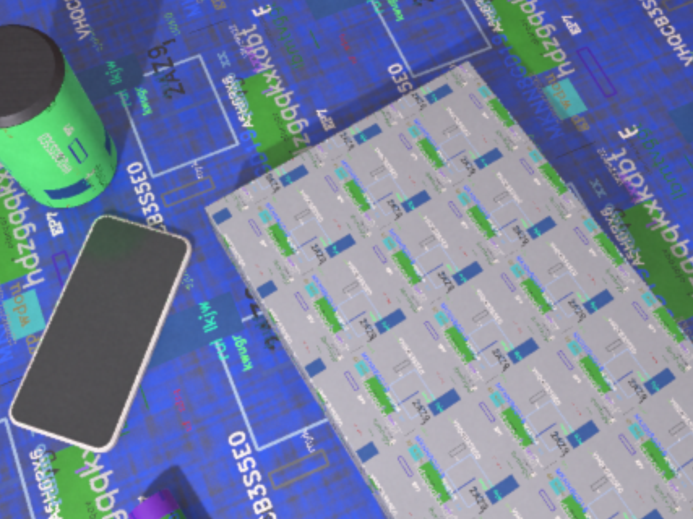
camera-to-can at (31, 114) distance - 43 cm
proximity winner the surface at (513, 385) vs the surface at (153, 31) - the surface at (513, 385)
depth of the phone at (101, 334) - 51 cm
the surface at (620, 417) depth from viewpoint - 45 cm
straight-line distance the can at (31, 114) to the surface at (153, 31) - 18 cm
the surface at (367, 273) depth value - 48 cm
